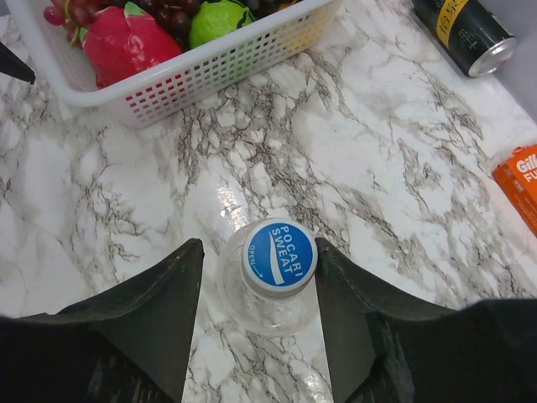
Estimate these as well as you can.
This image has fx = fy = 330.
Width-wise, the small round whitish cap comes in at 29 mm.
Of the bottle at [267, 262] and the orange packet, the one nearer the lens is the bottle.
